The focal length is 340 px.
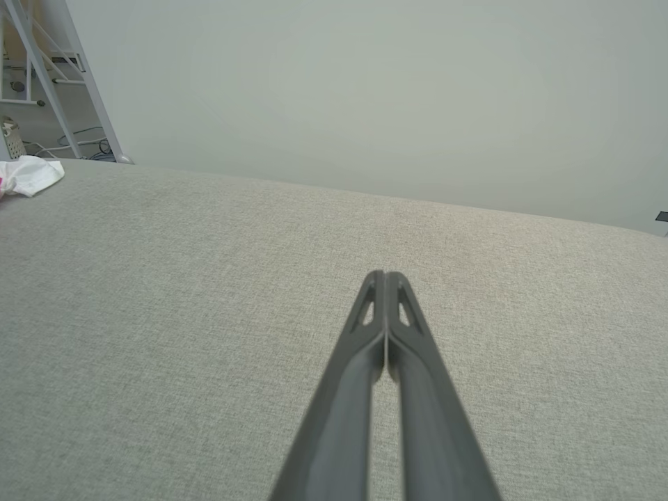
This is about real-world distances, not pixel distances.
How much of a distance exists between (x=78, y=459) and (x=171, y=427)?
0.052 m

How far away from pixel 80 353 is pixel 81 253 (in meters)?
0.125

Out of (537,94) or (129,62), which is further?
(129,62)

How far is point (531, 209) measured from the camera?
0.636m

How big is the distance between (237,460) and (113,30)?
2.577 feet

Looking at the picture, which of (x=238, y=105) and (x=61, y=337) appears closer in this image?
(x=61, y=337)

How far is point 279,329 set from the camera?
269 millimetres

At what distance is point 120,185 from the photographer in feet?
1.520

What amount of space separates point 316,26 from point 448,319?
1.708 ft

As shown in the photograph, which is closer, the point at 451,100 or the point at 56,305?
the point at 56,305

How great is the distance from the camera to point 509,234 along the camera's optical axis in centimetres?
37.9

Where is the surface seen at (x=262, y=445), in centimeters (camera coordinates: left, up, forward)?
(4.2, -11.6, 20.8)

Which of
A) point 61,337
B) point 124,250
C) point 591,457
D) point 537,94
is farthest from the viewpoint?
point 537,94

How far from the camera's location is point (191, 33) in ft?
2.031

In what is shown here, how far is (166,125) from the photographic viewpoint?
75.8 cm

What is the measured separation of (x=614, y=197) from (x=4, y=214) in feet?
2.990

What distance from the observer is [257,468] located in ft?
0.654

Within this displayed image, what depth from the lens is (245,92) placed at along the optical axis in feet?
2.163

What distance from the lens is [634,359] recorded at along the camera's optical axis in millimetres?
240

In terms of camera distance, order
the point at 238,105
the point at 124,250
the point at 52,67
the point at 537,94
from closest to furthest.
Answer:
the point at 124,250, the point at 537,94, the point at 238,105, the point at 52,67

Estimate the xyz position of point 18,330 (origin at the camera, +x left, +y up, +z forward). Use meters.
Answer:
(0.240, -0.061, 0.277)

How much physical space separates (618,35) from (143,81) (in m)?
0.835

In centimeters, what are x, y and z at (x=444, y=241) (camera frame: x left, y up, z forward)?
(-12.0, 0.9, 36.1)
